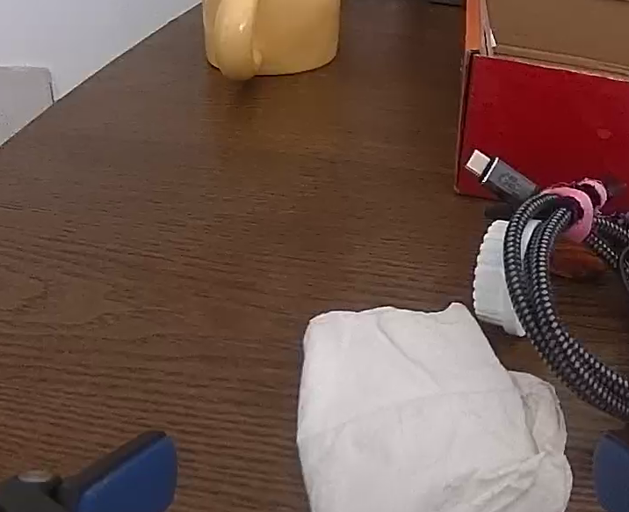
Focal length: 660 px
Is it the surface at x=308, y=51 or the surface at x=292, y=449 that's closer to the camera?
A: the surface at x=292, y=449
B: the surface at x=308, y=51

A

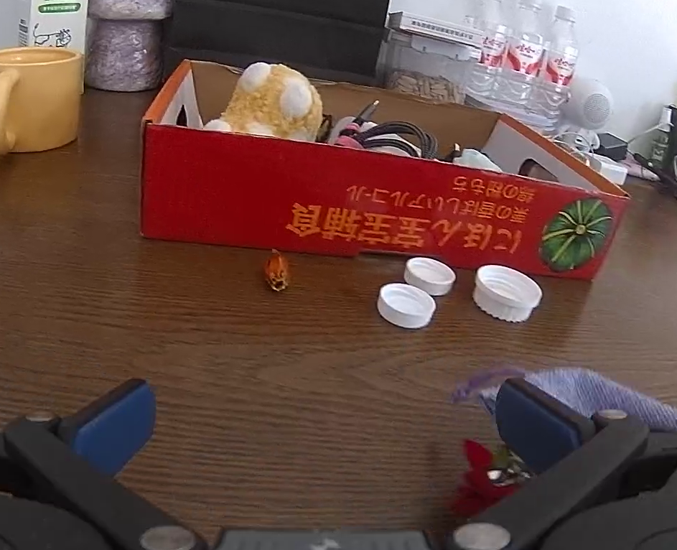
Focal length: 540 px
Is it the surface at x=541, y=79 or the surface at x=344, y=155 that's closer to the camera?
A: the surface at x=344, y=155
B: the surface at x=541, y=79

A

